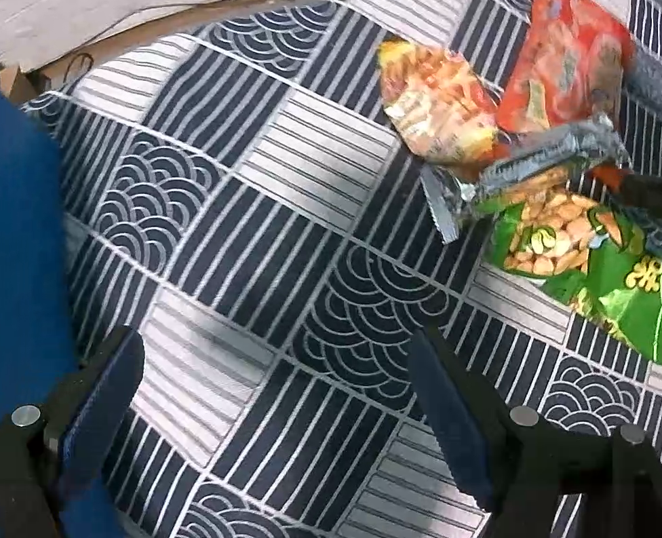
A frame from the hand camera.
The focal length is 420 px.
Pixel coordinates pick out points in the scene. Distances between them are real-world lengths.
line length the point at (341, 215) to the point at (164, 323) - 111 mm.
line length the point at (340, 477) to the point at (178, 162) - 190 mm.
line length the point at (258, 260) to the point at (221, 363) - 56 mm.
